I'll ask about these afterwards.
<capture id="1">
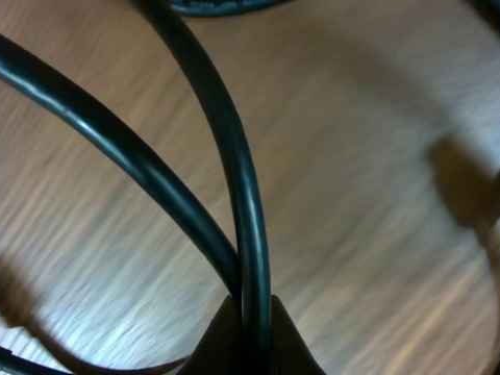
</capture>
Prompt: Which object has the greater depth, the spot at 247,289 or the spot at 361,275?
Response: The spot at 361,275

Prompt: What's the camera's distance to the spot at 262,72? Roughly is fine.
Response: 11 cm

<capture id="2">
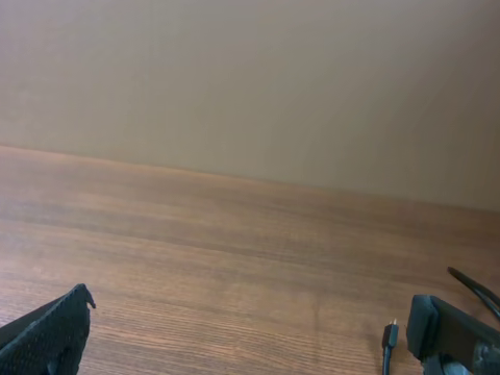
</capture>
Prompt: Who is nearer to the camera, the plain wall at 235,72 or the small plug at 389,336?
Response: The small plug

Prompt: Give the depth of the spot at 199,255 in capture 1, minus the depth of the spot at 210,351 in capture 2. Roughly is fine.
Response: -17 cm

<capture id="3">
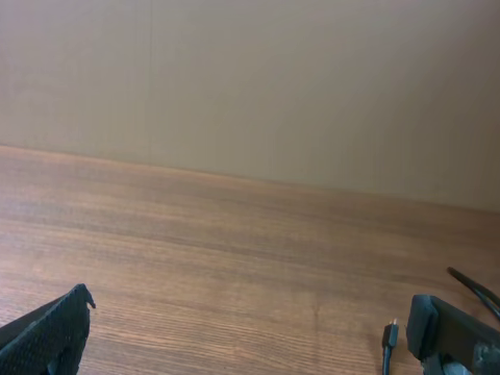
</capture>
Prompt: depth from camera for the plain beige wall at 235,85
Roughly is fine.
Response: 57 cm

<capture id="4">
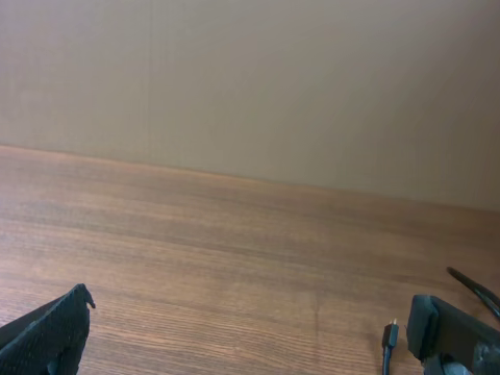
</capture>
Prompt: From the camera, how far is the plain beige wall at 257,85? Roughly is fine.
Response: 57 cm

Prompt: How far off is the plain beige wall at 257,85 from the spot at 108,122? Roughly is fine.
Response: 28 cm

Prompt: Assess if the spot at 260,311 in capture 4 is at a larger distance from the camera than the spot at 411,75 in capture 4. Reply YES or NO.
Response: NO

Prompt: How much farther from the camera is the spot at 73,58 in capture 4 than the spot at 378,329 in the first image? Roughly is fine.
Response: 45 cm

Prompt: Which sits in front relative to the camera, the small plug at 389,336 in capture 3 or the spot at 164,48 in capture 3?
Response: The small plug at 389,336 in capture 3

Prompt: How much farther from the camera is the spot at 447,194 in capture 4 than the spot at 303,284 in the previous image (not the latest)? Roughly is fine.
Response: 25 cm

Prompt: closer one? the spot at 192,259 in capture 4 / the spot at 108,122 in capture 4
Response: The spot at 192,259 in capture 4

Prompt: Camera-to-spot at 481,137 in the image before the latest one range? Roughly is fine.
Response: 58 cm

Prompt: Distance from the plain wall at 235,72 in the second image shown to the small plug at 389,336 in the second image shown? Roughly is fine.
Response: 45 cm

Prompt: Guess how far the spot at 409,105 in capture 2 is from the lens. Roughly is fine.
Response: 57 cm

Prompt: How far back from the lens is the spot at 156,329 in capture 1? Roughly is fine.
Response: 13 cm

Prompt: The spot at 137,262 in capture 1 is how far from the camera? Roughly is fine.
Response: 12 cm

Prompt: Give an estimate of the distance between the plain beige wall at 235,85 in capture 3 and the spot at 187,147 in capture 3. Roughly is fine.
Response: 15 cm

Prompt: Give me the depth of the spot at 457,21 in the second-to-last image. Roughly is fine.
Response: 51 cm

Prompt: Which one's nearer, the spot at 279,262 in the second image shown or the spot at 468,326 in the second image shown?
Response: The spot at 468,326 in the second image shown

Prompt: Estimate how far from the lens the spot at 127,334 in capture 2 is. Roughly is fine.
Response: 30 cm

